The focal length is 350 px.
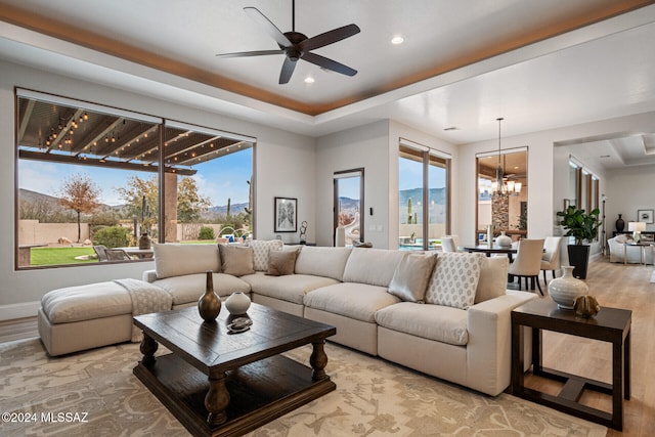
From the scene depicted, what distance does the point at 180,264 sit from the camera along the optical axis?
440cm

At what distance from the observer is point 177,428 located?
79.2 inches

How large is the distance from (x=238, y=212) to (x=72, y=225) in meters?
2.59

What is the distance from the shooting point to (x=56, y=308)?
306 cm

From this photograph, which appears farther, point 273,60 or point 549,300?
point 273,60

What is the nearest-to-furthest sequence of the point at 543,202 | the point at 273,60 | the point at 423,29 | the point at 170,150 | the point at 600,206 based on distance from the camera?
the point at 423,29 → the point at 273,60 → the point at 170,150 → the point at 543,202 → the point at 600,206

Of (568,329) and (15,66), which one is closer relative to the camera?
(568,329)

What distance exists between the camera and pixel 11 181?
4.26 meters

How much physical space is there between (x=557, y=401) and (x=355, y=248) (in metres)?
2.56

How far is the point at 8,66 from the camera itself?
4.20 metres

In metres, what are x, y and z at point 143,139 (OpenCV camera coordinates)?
(-2.91, -1.25, 5.47)

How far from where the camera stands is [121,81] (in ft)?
15.4

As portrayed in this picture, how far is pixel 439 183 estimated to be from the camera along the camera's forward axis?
824cm

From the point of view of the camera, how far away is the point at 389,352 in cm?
294

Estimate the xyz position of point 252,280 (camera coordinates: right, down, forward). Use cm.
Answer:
(-97, 81, 448)

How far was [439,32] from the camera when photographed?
4000 millimetres

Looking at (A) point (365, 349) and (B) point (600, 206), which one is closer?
(A) point (365, 349)

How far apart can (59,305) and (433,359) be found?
324 centimetres

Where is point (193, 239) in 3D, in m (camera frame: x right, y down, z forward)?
(-2.31, 0.37, 5.98)

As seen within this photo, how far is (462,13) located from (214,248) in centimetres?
414

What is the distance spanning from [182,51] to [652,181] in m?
15.4

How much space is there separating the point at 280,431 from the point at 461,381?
1.33m

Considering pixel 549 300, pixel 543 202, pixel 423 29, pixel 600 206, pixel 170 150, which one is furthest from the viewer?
pixel 600 206
